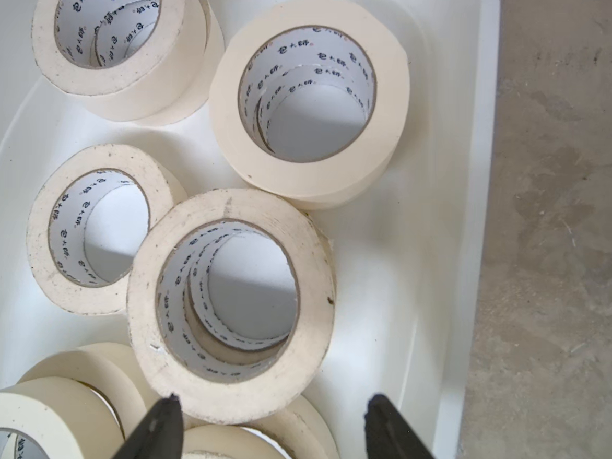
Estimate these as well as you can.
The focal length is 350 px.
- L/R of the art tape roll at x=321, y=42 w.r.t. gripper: Right.
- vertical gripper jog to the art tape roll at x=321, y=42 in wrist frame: 3.2 inches up.
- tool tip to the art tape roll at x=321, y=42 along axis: 7.2 inches.
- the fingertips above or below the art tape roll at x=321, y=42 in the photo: Below.
